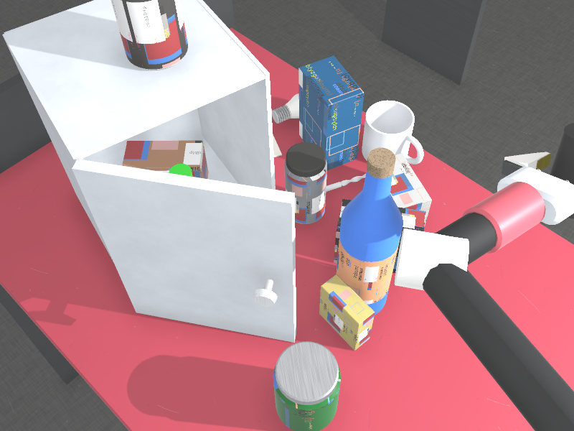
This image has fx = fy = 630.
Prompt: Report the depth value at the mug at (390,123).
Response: 108.8 centimetres

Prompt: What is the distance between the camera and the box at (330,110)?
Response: 95.4 centimetres

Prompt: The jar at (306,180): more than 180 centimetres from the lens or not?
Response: nope

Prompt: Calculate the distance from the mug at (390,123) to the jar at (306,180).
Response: 25.5 centimetres

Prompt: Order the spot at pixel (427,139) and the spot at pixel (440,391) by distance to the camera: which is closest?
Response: the spot at pixel (440,391)

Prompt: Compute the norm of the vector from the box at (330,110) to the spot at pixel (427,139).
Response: 121.1 centimetres

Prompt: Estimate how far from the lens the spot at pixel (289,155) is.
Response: 91.5 centimetres

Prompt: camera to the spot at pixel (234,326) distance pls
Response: 88.1 centimetres

